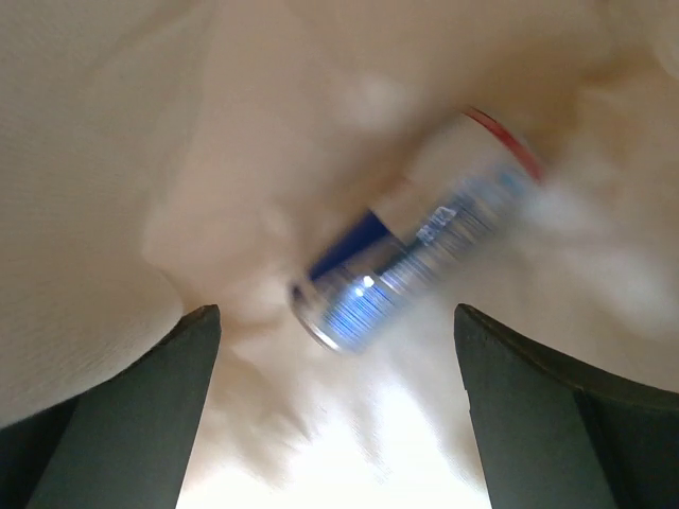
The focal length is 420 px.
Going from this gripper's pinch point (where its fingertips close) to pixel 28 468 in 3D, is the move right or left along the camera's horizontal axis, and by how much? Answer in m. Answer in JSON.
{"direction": "left", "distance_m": 0.044}

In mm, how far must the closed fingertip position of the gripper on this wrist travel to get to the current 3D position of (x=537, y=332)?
110

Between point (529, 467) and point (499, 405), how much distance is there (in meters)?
0.018

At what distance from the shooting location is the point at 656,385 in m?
0.172

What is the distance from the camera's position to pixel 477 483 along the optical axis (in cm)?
19.2

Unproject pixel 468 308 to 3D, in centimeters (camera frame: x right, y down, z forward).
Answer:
(4.3, 1.6, 13.8)

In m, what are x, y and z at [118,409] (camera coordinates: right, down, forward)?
(-0.043, 0.030, 0.081)

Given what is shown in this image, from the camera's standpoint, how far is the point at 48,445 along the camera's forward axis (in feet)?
0.203

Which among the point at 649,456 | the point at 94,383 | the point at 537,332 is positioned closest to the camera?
the point at 649,456

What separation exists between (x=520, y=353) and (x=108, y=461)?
0.089m

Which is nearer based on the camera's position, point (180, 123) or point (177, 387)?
point (177, 387)

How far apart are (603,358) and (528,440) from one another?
12.2cm

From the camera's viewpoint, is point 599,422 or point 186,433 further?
point 186,433

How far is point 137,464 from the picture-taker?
89mm

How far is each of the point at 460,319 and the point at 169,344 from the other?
9.1cm

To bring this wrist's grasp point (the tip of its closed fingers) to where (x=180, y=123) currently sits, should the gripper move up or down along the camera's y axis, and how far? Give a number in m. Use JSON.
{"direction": "up", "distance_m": 0.094}

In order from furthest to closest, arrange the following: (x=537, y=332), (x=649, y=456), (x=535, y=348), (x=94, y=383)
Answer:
1. (x=537, y=332)
2. (x=535, y=348)
3. (x=94, y=383)
4. (x=649, y=456)

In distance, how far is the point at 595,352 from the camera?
186 mm

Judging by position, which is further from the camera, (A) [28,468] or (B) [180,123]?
(B) [180,123]

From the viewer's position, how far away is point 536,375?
0.281 ft

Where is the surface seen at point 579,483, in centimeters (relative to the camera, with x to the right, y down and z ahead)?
(4.1, 3.9, 7.1)

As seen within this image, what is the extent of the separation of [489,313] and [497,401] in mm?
107

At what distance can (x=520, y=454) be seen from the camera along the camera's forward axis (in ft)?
0.308

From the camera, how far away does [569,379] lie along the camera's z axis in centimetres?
8.0

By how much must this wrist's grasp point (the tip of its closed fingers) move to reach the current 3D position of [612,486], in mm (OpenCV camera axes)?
(44, 17, -85)

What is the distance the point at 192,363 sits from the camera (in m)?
0.121

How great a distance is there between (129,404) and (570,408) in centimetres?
8.5
